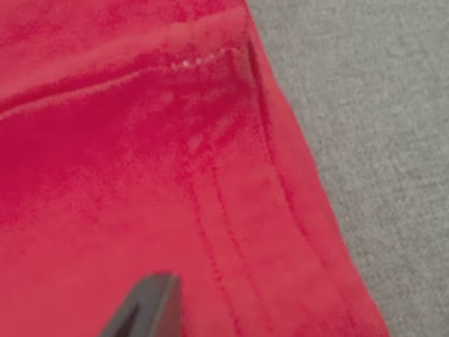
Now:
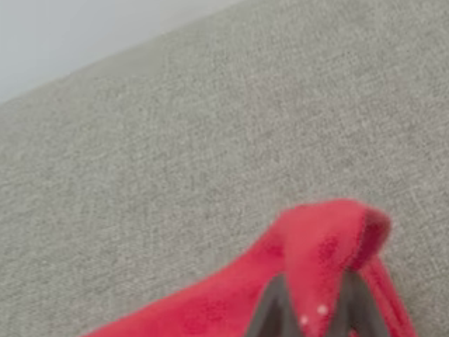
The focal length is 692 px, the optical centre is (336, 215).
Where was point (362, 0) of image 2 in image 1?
out of view
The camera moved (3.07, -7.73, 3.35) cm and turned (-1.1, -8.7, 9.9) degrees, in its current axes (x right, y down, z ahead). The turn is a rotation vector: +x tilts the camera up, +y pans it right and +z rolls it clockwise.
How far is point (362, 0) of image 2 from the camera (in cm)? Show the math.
Same point in image 1: out of view, so can't triangulate
Estimated depth: about 22.4 cm
